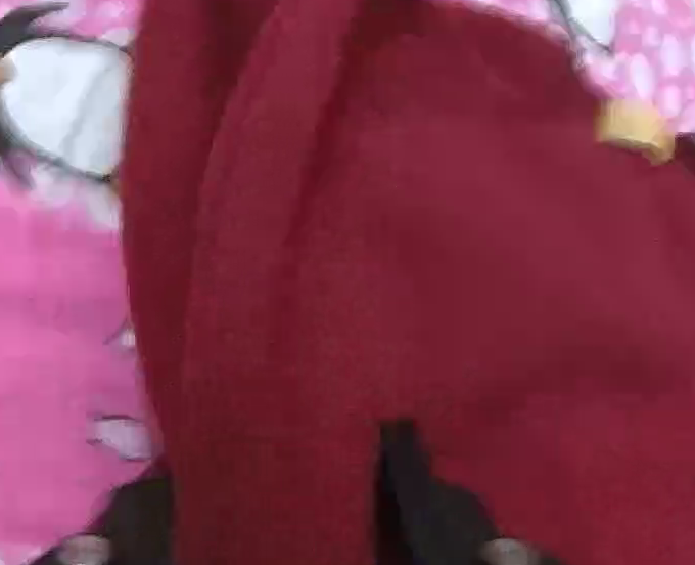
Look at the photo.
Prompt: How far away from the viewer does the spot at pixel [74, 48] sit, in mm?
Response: 140 millimetres

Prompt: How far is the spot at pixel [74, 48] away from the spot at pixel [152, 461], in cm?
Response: 10.2 centimetres

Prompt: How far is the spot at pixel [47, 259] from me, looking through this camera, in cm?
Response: 12.4 centimetres

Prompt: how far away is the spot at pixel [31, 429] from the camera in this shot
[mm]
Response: 112 millimetres

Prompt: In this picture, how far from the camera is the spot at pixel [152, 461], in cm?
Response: 12.4 centimetres

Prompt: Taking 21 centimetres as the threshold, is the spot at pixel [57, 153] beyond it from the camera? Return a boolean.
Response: false

